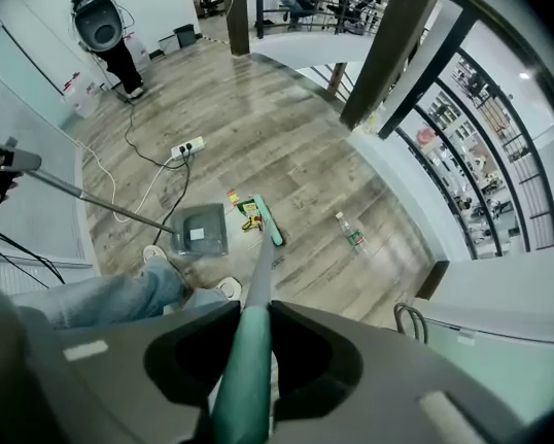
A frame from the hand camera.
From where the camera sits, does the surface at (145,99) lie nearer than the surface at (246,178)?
No

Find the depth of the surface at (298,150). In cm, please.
85.8 centimeters

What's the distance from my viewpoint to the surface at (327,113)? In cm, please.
97.3 centimeters

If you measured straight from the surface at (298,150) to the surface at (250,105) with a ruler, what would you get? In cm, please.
49.9 centimeters

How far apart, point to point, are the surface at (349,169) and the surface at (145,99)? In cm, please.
180.7 centimeters

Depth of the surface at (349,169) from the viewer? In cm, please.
86.2 centimeters

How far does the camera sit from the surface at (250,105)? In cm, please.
93.1 centimeters

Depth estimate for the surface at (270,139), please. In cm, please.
86.2 centimeters

